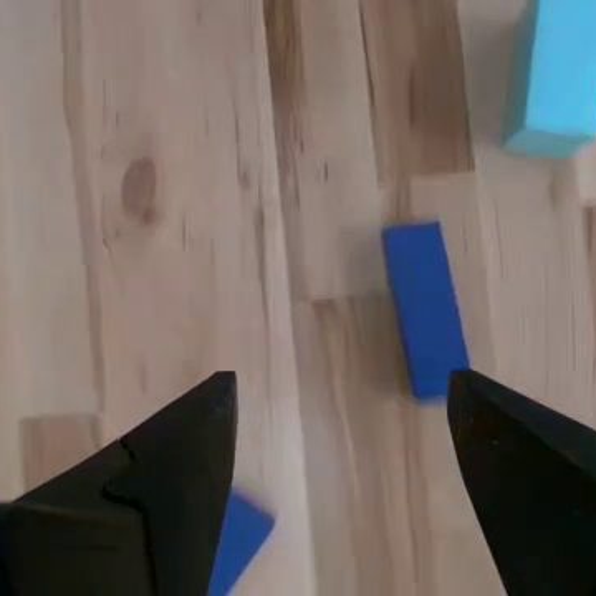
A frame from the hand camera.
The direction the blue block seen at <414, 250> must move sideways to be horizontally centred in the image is left.
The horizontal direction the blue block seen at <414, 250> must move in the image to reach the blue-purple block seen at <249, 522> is left.
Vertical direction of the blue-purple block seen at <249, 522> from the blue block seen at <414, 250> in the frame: down
